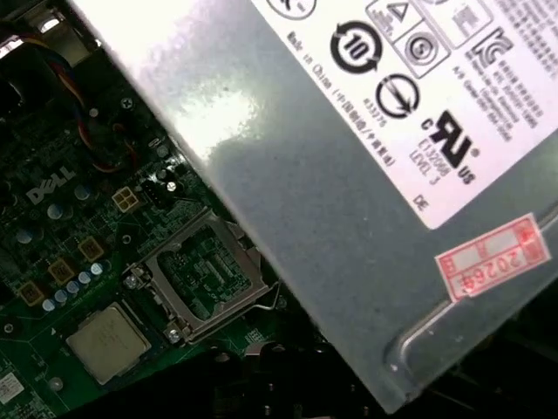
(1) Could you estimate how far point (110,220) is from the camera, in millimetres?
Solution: 181 millimetres
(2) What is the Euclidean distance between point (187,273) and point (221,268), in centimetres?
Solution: 2 centimetres
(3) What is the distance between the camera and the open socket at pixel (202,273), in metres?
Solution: 0.18 metres
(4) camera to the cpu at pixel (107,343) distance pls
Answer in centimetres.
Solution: 18 centimetres
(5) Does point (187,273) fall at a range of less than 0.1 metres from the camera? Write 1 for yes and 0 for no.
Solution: 0
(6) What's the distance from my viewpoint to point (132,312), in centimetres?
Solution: 18 centimetres
